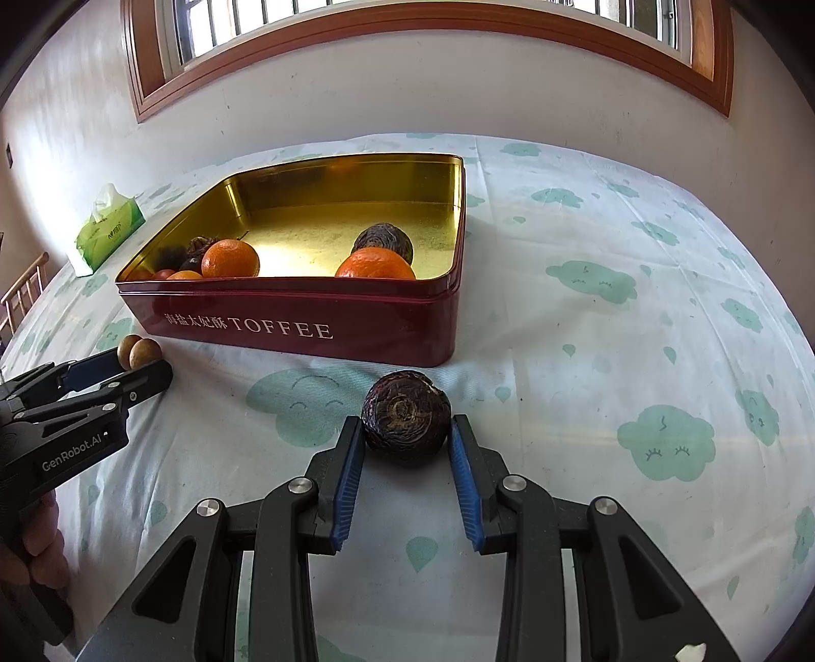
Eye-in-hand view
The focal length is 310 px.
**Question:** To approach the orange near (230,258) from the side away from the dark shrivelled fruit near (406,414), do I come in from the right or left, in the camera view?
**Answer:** Left

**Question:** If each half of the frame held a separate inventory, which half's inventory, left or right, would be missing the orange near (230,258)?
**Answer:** Right

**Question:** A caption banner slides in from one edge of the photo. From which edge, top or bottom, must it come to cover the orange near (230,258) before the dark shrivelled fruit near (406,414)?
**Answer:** Top

